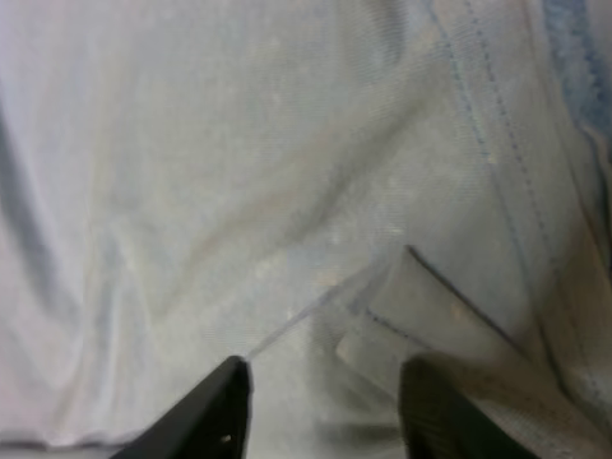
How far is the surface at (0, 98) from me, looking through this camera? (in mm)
186 millimeters
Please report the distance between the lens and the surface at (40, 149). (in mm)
180 millimeters
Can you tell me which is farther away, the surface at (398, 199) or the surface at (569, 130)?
the surface at (398, 199)
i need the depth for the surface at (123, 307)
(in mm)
174 millimeters
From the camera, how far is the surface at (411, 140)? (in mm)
106 millimeters
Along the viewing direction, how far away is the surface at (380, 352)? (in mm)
122 millimeters
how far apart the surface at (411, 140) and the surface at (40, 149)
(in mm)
159 millimeters
